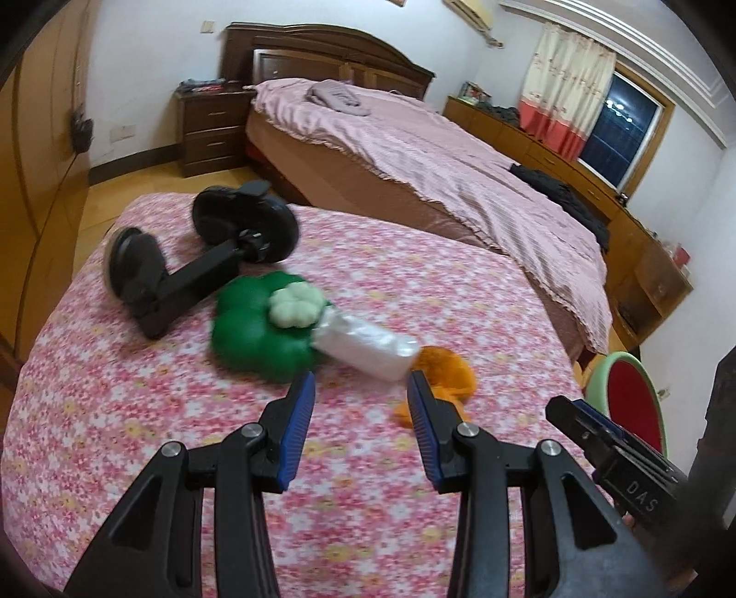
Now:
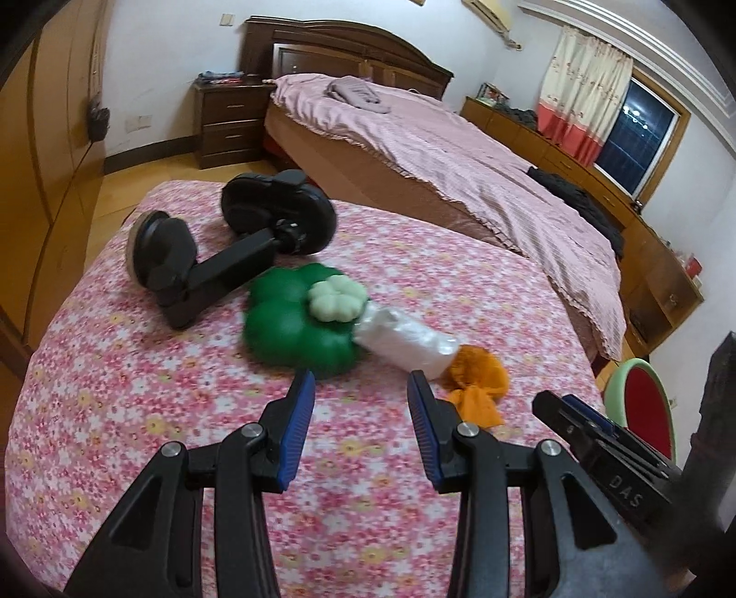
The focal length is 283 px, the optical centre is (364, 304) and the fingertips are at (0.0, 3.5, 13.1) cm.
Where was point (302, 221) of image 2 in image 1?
[265, 231]
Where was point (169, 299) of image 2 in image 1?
[141, 310]
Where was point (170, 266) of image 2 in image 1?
[142, 280]
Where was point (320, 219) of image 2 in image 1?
[283, 228]
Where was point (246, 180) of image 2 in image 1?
[212, 193]
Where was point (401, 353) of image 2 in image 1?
[357, 357]
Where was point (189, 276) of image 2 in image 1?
[159, 288]
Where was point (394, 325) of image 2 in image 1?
[348, 329]
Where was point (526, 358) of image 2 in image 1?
[497, 356]
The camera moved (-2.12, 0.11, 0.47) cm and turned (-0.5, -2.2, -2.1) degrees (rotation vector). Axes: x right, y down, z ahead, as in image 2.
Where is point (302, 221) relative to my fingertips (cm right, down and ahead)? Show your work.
Same point in image 1: (265, 231)
Lens distortion: too large to triangulate
Estimated depth ~ 21.4 cm
Right of the camera ~ -5.0 cm
Down from the camera ~ -6.6 cm
From the fingertips = (right, down, depth) - fingertips = (-5.0, -6.6, 21.4) - (0.0, 3.5, 13.1) = (-5.0, -10.1, 8.3) cm
Is that point where the fingertips would close? no
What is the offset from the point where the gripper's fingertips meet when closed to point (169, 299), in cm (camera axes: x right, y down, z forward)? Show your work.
Same point in image 1: (141, 310)
Lens distortion: too large to triangulate
Estimated depth ~ 14.2 cm
Right of the camera ~ -11.9 cm
Down from the camera ~ -0.3 cm
From the fingertips = (right, down, depth) - fingertips = (-11.9, -0.3, 14.2) - (0.0, 3.5, 13.1) = (-11.9, -3.8, 1.1) cm
Is that point where the fingertips would close? no
